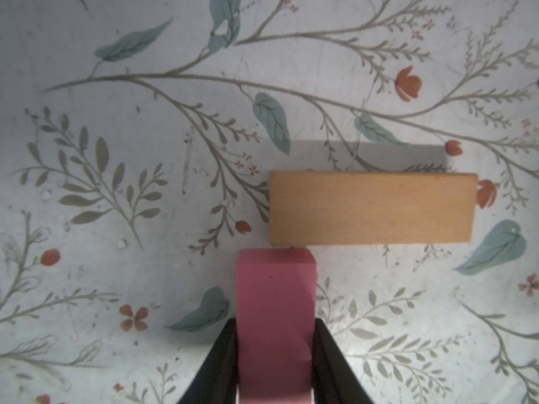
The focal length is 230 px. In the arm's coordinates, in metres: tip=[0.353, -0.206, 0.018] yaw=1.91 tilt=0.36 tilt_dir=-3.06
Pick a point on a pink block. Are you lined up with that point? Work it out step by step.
Pink block: pixel (274, 291)
Where the gripper would land: (274, 329)
Error right in the picture ≈ -0.001 m
Error up in the picture ≈ 0.023 m
Picture right, in the arm's axes = (cos(yaw), sin(yaw)) = (cos(1.91), sin(1.91)) = (-0.333, 0.943)
Picture up, in the arm's axes = (-sin(yaw), cos(yaw)) = (-0.943, -0.333)
Move = error right × picture right + error up × picture up = -0.001 × (-0.333, 0.943) + 0.023 × (-0.943, -0.333) = (-0.021, -0.009) m
Goal = tip + move = (0.353, -0.206) + (-0.021, -0.009) = (0.332, -0.215) m
Distance to move = √((-0.021)² + (-0.009)²) = 0.023 m
Lined up (within 0.02 m)? 0.023 ≥ 0.02, so no
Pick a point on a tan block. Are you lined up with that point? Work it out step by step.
Tan block: pixel (372, 208)
Where the gripper would land: (274, 329)
Error right in the picture ≈ 0.033 m
Error up in the picture ≈ 0.050 m
Picture right, in the arm's axes = (cos(yaw), sin(yaw)) = (cos(1.91), sin(1.91)) = (-0.333, 0.943)
Picture up, in the arm's axes = (-sin(yaw), cos(yaw)) = (-0.943, -0.333)
Move = error right × picture right + error up × picture up = 0.033 × (-0.333, 0.943) + 0.050 × (-0.943, -0.333) = (-0.058, 0.014) m
Goal = tip + move = (0.353, -0.206) + (-0.058, 0.014) = (0.295, -0.192) m
Distance to move = √((-0.058)² + 0.014²) = 0.060 m
Lined up (within 0.02 m)? 0.060 ≥ 0.02, so no
